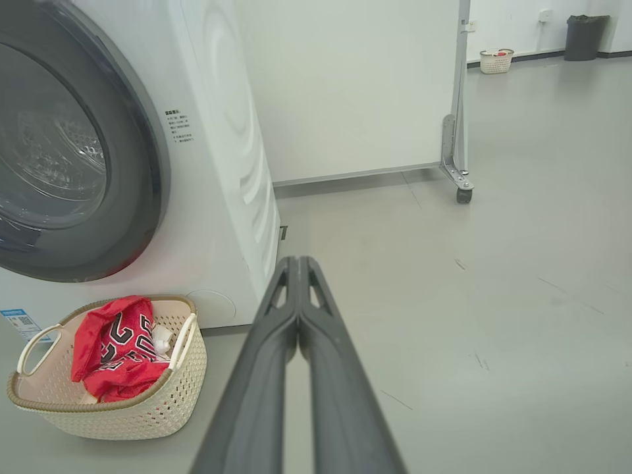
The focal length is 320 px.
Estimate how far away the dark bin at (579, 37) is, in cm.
226.9
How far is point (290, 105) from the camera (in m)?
0.966
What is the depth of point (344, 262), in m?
0.853
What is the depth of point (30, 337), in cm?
72.9
